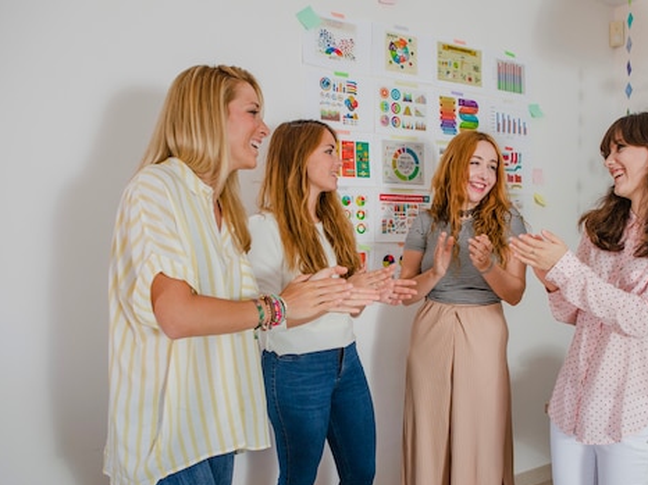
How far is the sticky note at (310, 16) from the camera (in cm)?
209.0
